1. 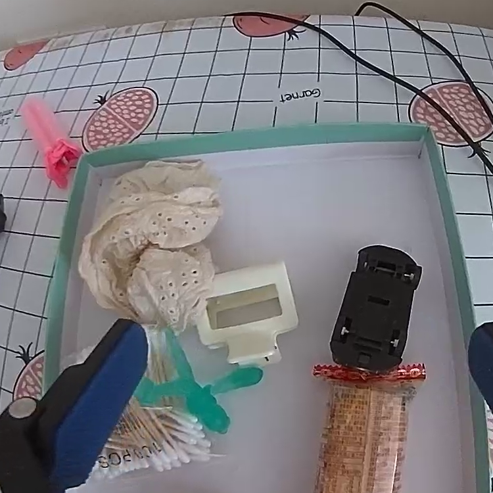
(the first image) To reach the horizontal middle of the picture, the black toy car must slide left.
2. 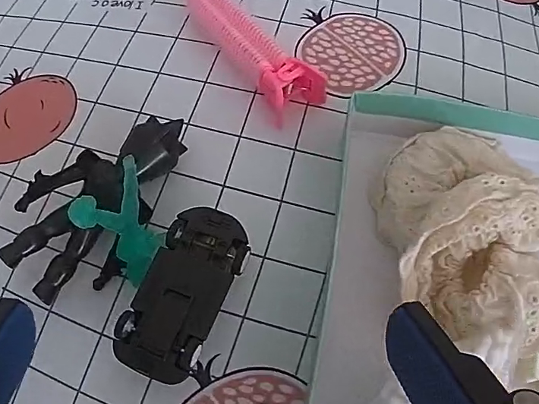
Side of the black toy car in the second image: left.
